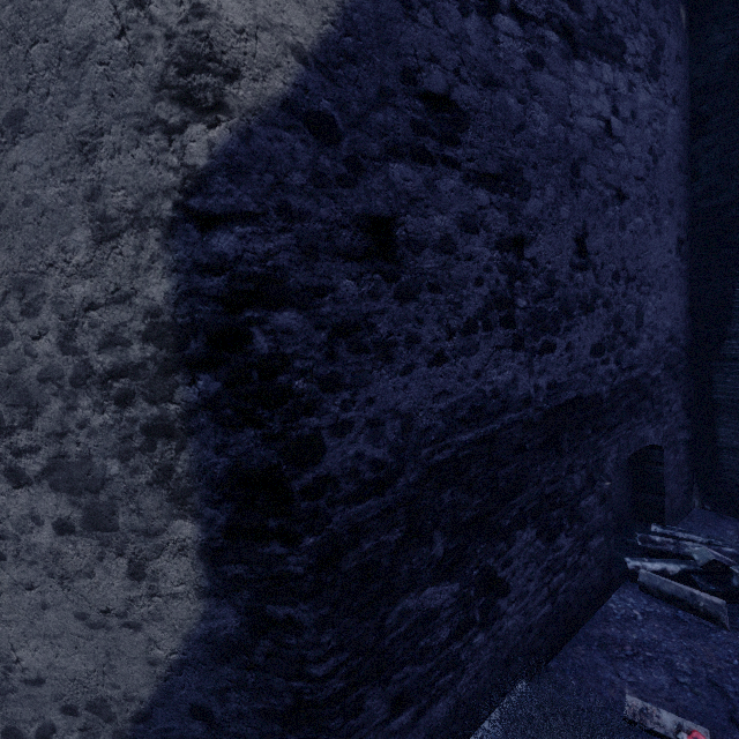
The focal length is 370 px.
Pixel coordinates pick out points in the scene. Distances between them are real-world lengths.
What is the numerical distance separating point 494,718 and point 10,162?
5008 mm

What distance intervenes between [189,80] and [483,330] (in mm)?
2325

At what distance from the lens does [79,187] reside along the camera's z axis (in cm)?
201

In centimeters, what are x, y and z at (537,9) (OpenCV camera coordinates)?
(140, -300, 308)

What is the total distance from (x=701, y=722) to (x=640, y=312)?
3696mm

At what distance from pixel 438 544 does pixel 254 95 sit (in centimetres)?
298

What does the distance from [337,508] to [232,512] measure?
61 cm

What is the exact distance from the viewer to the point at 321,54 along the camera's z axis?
82.7 inches

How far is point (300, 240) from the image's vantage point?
2.06 meters

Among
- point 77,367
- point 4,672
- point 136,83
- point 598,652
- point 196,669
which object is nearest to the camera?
point 136,83

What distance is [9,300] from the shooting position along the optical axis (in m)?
2.19

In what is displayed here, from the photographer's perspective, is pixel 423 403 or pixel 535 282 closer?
pixel 423 403

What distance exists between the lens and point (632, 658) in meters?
3.43

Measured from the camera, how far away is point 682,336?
4.99m

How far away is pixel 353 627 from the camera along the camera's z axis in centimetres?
230

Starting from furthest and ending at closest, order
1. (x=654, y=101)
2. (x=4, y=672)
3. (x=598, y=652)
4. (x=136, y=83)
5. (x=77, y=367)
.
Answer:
(x=654, y=101) → (x=598, y=652) → (x=4, y=672) → (x=77, y=367) → (x=136, y=83)

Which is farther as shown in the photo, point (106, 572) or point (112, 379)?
point (106, 572)

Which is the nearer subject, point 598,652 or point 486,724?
point 486,724

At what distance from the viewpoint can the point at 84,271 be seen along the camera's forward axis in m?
2.08

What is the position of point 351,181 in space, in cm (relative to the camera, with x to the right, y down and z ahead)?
(-11, -113, 222)

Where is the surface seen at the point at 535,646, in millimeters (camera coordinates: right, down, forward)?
(1506, 2513, 3357)

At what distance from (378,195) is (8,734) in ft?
15.3

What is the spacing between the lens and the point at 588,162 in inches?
139
